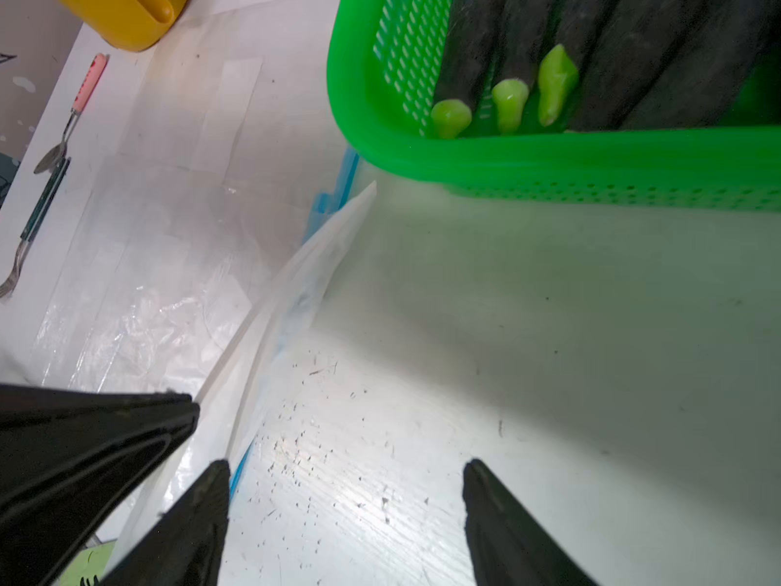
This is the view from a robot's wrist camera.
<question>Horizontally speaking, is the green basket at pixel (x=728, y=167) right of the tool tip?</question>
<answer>Yes</answer>
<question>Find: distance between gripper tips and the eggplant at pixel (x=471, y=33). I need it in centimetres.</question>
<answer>The fingertips are 24.4 centimetres from the eggplant at pixel (x=471, y=33).</answer>
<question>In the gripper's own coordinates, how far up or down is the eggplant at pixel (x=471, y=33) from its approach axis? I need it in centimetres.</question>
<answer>For the arm to point straight at the eggplant at pixel (x=471, y=33), its up/down shift in the gripper's frame is 13.0 centimetres up.</answer>
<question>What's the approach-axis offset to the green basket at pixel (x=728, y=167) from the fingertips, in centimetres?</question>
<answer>About 3.6 centimetres along the axis.</answer>
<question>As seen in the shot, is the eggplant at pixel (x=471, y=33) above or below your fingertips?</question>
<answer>In the shot, the eggplant at pixel (x=471, y=33) is above the fingertips.</answer>
